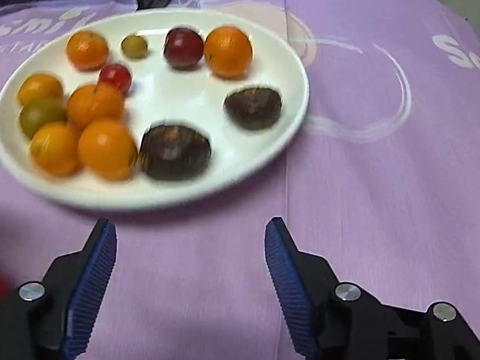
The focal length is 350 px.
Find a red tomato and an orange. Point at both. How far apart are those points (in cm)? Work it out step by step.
Red tomato: at (113, 73), depth ≈ 27.8 cm
Orange: at (107, 149), depth ≈ 20.7 cm
Offset across the image ≈ 6.2 cm
Depth offset = 27.8 - 20.7 = 7.1 cm
Total distance = √(offset across the image² + depth offset²) = √(6.2² + 7.1²) = 9.4 cm
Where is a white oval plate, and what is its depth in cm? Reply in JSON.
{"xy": [163, 93], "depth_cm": 29.7}
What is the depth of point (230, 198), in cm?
21.8
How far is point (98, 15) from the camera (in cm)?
42.9
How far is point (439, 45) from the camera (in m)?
0.318
